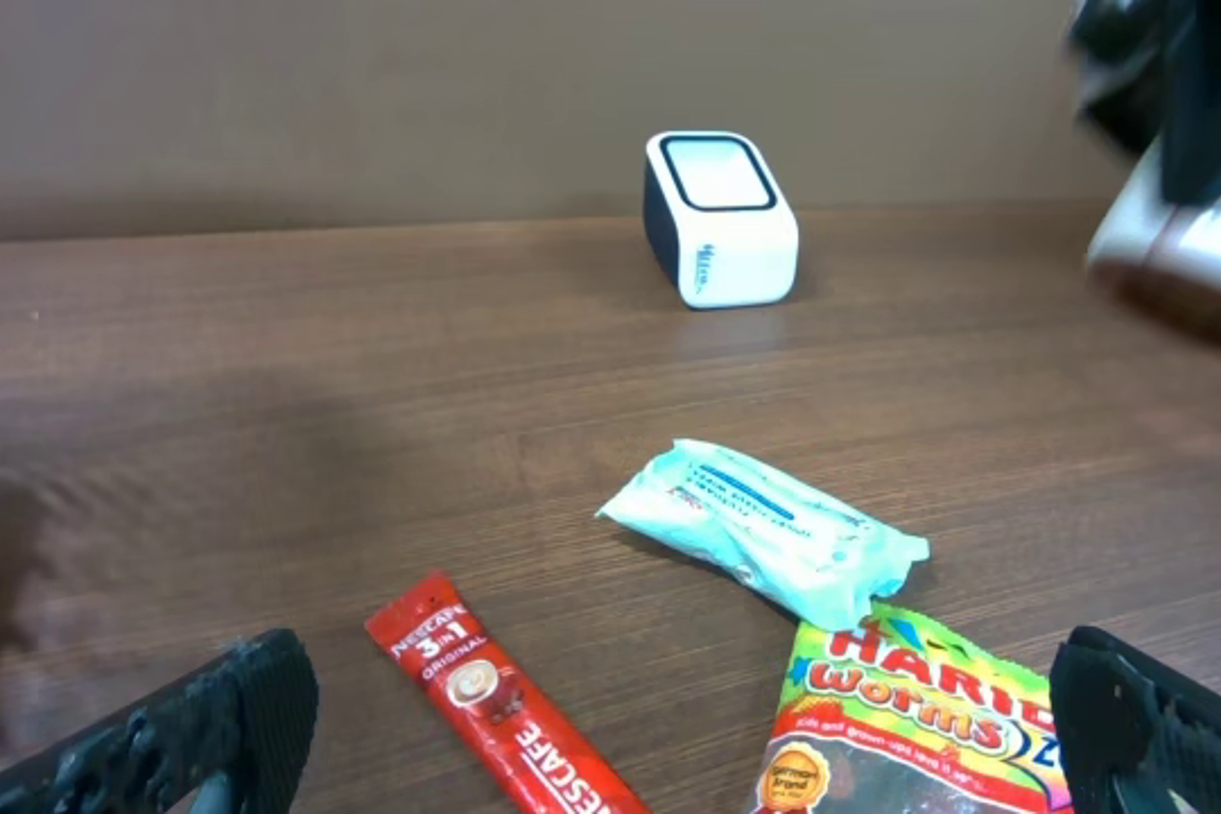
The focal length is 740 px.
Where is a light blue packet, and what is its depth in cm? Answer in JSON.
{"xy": [717, 505], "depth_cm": 32.2}
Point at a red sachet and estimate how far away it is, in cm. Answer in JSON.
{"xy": [550, 769], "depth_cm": 23.7}
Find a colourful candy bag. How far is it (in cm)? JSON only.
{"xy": [912, 733], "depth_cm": 24.0}
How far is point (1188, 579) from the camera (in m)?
0.350
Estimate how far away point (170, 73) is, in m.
0.475
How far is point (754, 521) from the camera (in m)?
0.320
